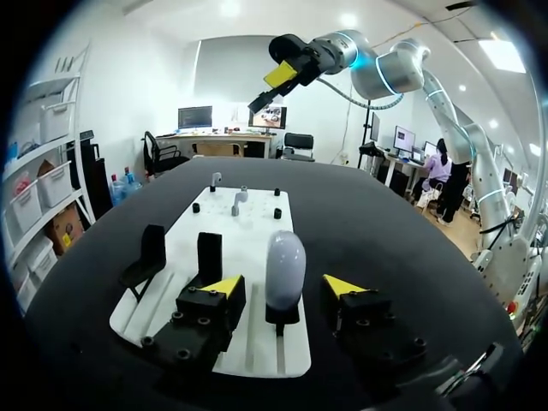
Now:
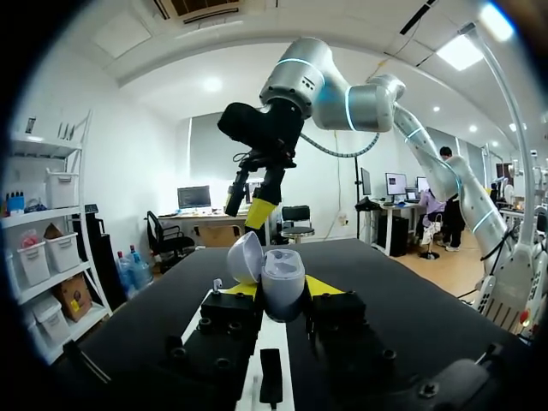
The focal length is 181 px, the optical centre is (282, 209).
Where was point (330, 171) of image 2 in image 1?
[339, 110]
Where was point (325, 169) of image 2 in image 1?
[336, 107]
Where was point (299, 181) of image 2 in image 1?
[306, 113]
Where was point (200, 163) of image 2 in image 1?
[206, 85]
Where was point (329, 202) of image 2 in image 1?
[333, 139]
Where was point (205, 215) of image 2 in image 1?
[205, 134]
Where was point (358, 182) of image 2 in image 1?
[367, 126]
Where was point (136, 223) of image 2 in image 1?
[132, 145]
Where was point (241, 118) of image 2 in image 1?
moved
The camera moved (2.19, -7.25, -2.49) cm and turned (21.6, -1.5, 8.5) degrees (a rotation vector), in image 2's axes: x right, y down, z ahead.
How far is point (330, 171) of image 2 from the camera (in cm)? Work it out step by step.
In image 1: (339, 110)
Lens distortion: too large to triangulate
Depth ≈ 286.5 cm
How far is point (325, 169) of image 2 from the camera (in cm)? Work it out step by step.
In image 1: (336, 107)
Lens distortion: too large to triangulate
Depth ≈ 286.2 cm
